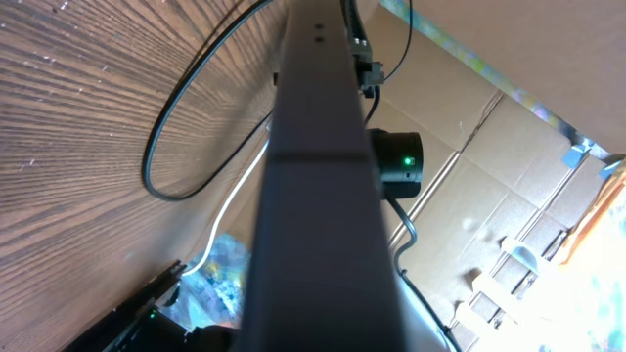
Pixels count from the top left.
distance from camera to the surface at (44,228)	172 millimetres
nearer to lens (the surface at (187,70) / the surface at (175,180))	The surface at (187,70)
the surface at (18,131) depth	122 millimetres
the surface at (452,45) distance to camera	884 millimetres
the surface at (409,79) distance from lens	918 millimetres
the surface at (438,261) depth from viewpoint	989 millimetres
the surface at (18,131) ↔ the surface at (175,180) distance	186 millimetres
